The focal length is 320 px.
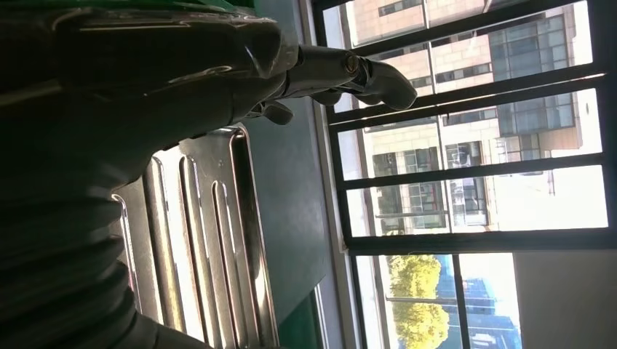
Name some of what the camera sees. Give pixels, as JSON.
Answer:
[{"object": "ribbed steel tray", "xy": [196, 241]}]

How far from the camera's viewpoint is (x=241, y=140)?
1.255ft

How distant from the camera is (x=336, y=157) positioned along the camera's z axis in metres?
3.107

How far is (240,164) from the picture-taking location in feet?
1.260

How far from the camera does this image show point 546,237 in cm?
235.3

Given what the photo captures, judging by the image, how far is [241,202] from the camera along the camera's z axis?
1.258 ft

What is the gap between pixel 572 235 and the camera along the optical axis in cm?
227.4

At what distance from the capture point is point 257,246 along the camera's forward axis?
394mm
